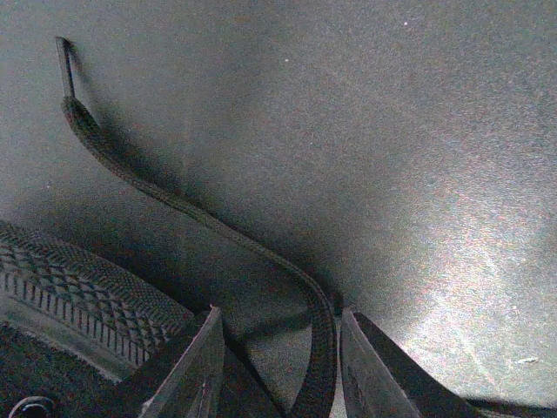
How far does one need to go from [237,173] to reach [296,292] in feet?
0.131

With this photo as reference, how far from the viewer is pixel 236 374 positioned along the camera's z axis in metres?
0.101

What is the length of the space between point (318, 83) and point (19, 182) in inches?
3.99

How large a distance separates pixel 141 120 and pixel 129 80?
1.2 cm

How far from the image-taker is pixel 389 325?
0.335ft

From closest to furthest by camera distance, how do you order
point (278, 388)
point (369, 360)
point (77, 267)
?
1. point (369, 360)
2. point (77, 267)
3. point (278, 388)

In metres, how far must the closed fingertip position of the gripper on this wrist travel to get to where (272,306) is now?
0.012

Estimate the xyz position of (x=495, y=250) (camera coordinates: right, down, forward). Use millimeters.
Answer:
(59, 11, 93)

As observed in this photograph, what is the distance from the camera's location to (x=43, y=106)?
4.11 inches

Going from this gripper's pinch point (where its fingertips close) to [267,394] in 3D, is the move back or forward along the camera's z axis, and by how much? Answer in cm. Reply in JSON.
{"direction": "forward", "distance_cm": 1.8}

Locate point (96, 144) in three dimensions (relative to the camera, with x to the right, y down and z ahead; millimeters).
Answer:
(-55, -20, 102)

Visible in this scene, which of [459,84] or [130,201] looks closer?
[459,84]

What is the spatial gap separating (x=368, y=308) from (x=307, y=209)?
35 mm

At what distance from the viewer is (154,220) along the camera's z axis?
0.107 metres

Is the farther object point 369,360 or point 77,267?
point 77,267

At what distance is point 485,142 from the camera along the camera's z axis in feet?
0.286

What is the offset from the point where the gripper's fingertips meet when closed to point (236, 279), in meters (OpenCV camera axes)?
(-0.014, -0.012, 0.011)

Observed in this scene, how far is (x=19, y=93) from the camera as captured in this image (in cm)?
10.5

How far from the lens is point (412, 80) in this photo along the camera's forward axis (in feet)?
0.285

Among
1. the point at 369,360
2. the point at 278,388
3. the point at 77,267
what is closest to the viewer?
the point at 369,360

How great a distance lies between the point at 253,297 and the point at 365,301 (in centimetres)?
3.4

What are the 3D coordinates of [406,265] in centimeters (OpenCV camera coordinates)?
(3.6, 1.5, 9.7)

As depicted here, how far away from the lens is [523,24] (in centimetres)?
8.0

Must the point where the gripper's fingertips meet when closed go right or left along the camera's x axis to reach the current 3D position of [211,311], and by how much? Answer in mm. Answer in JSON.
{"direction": "left", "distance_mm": 18}

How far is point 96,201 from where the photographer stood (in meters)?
0.108

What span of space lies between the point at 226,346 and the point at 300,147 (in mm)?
69
